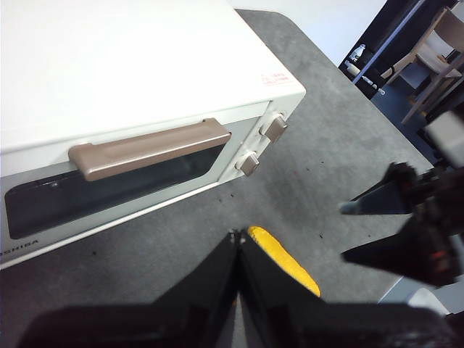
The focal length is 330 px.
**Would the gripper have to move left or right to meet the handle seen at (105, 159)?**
left

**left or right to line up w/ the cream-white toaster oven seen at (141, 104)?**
left

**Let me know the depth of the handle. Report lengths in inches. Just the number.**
9.2

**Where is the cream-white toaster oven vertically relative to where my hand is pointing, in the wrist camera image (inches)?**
1.2 up

